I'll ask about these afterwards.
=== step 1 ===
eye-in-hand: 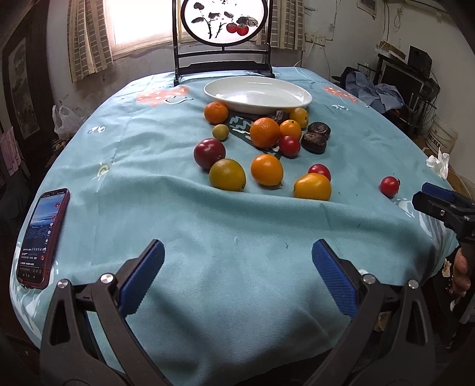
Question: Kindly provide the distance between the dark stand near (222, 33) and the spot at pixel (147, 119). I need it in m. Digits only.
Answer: 0.449

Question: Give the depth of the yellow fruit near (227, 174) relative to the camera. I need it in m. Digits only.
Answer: 0.185

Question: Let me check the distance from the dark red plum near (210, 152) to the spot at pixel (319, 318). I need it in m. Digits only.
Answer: 0.202

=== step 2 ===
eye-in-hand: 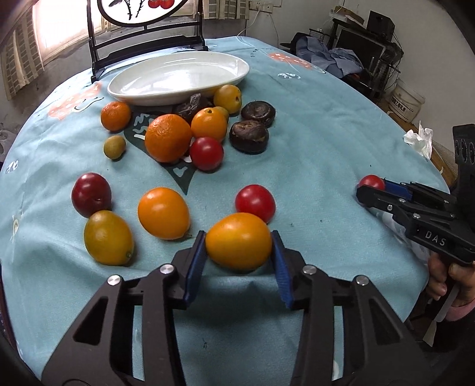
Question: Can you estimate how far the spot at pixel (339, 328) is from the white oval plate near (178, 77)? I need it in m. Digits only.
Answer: 0.410

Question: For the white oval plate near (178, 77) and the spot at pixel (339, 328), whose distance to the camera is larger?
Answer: white oval plate near (178, 77)

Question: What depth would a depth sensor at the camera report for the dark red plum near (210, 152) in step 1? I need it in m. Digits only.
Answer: 0.212

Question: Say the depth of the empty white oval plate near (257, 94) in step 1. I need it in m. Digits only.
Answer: 0.424

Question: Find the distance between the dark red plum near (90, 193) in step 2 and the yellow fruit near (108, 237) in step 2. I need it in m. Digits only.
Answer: 0.047

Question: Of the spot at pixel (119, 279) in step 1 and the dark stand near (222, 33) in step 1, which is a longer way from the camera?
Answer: dark stand near (222, 33) in step 1

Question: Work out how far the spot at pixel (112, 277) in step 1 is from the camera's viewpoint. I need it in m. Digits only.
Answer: 0.063

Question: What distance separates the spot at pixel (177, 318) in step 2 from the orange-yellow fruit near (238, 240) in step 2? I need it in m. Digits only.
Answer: 0.067

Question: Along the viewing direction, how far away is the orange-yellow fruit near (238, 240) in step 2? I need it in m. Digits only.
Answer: 0.099

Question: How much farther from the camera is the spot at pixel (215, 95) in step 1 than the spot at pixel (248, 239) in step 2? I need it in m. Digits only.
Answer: 0.300

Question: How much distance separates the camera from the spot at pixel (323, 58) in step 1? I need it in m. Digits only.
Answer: 1.075

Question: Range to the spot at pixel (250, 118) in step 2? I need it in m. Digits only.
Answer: 0.203

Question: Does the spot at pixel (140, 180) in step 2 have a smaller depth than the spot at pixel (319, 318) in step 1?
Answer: No

